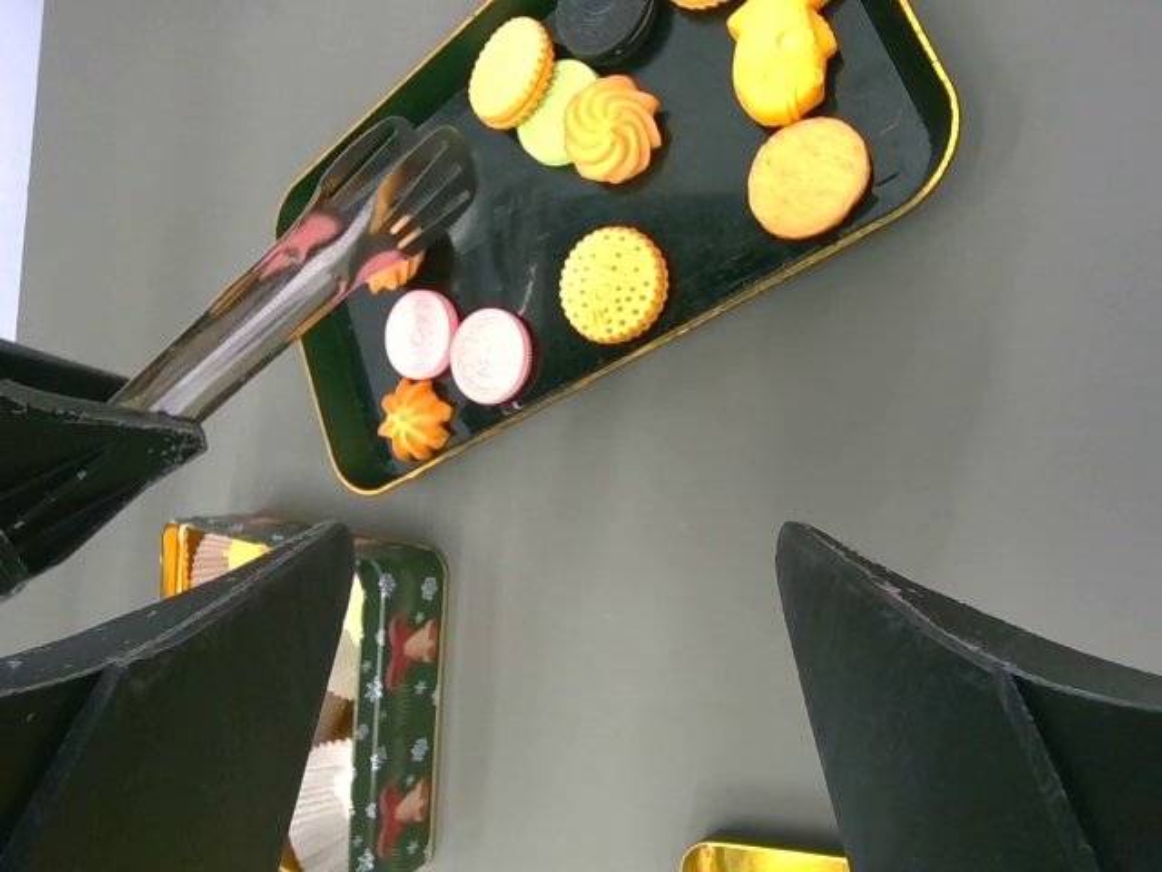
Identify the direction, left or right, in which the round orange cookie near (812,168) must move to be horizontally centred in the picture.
left
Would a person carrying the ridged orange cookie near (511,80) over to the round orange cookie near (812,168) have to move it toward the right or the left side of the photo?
right
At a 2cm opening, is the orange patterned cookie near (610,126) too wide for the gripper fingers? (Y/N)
Y
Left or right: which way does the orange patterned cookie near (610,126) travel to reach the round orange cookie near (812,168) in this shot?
right
